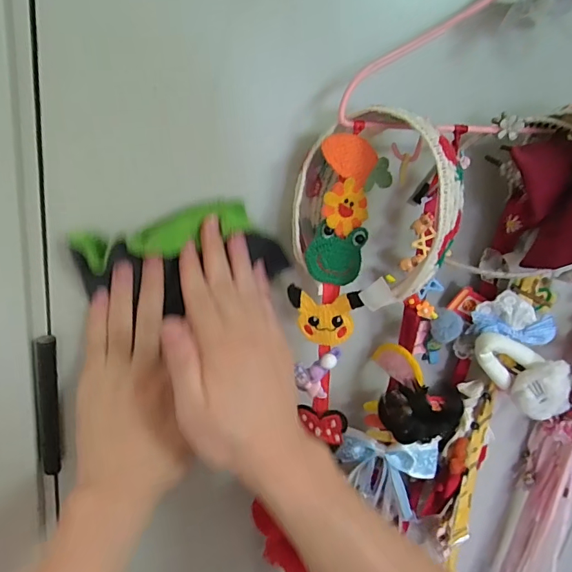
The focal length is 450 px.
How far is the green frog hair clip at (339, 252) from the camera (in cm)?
35.5
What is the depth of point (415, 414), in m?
0.40
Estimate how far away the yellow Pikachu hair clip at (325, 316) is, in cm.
36.7
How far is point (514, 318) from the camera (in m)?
0.41
